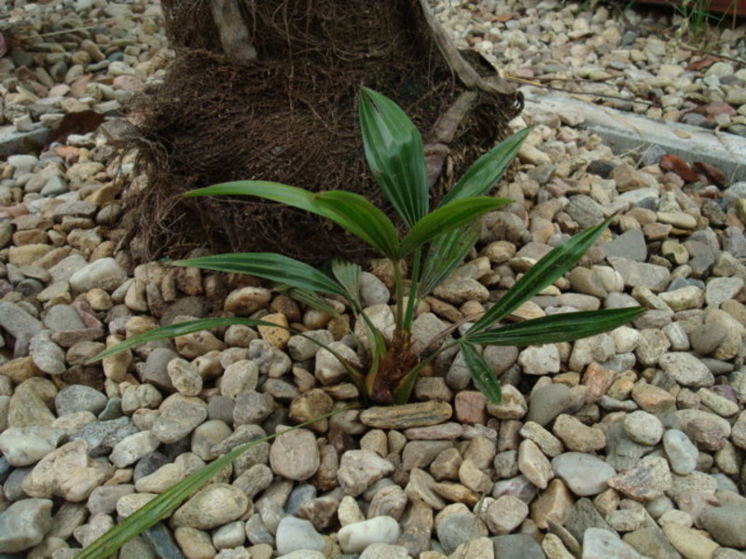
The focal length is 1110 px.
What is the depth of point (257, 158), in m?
0.980
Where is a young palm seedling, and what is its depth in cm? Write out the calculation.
Position in the image: (415, 249)
Edge pixels: (172, 264), (639, 308)
Size in the image = √((639 − 172)² + (308 − 264)²) = 469 px
True size ≈ 34.8 cm
Distance from the camera = focal length × true size / size in the image = 1110 × 34.8 / 469 = 82.4 cm
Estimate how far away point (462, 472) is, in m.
0.826
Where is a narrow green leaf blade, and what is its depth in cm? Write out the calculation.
Position in the image: (558, 327)
Edge pixels: (470, 340), (643, 310)
Size in the image = √((643 − 470)² + (340 − 310)²) = 176 px
True size ≈ 12.5 cm
Distance from the camera = focal length × true size / size in the image = 1110 × 12.5 / 176 = 78.8 cm
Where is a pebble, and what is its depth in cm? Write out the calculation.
Position in the image: (212, 508)
Edge pixels: (172, 521), (245, 496)
Size in the image = √((245 − 172)² + (521 − 496)²) = 77 px
True size ≈ 5.5 cm
Distance from the camera = focal length × true size / size in the image = 1110 × 5.5 / 77 = 79.3 cm
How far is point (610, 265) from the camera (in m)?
1.062
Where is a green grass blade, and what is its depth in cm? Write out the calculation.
Position in the image: (206, 326)
Edge pixels: (92, 358), (359, 373)
Size in the image = √((359 − 92)² + (373 − 358)²) = 267 px
True size ≈ 19.3 cm
Distance from the camera = focal length × true size / size in the image = 1110 × 19.3 / 267 = 80.2 cm
